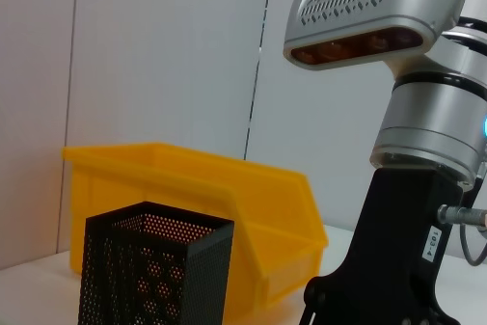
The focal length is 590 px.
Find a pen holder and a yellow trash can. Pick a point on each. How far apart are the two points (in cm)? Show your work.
Pen holder: pixel (149, 303), depth ≈ 34.6 cm
Yellow trash can: pixel (207, 193), depth ≈ 45.7 cm
Difference in the image plane ≈ 7.2 cm
Depth difference = 45.7 - 34.6 = 11.1 cm
Straight-line distance = √(difference in the image plane² + depth difference²) = √(7.2² + 11.1²) = 13.2 cm
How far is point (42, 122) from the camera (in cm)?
56.2
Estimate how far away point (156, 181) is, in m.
0.483
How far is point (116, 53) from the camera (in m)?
0.635
